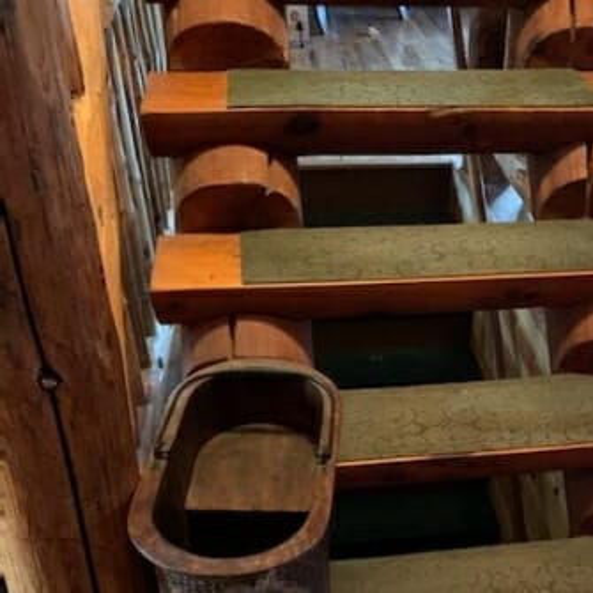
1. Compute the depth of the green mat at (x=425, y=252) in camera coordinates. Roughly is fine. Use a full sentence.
The depth of the green mat at (x=425, y=252) is 8 feet.
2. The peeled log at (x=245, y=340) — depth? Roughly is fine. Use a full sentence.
The camera is separated from the peeled log at (x=245, y=340) by 7 feet.
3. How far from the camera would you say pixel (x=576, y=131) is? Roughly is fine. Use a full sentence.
Seen from the camera, pixel (x=576, y=131) lies at a depth of 8 feet.
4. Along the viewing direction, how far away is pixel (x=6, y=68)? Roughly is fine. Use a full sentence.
The estimated depth of pixel (x=6, y=68) from the camera is 5 feet.
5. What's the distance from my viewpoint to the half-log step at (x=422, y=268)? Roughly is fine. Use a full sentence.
The half-log step at (x=422, y=268) appears at a camera distance of 8 feet.
